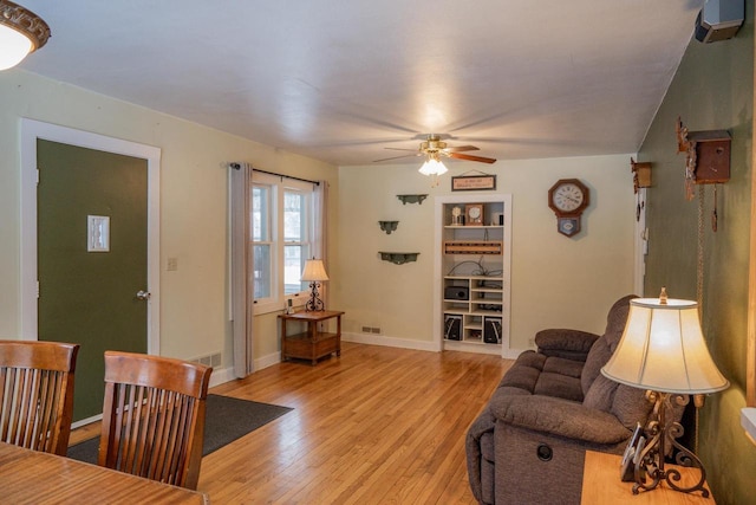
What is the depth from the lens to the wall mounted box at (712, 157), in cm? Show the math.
Edges: (709, 130), (709, 184)
Real span across the view: about 19.1 cm
Apparent span = 184 - 130 = 54 px
Focal length: about 500 px
Depth = focal length * real span / apparent span = 500 * 19.1 / 54 = 176.9 cm
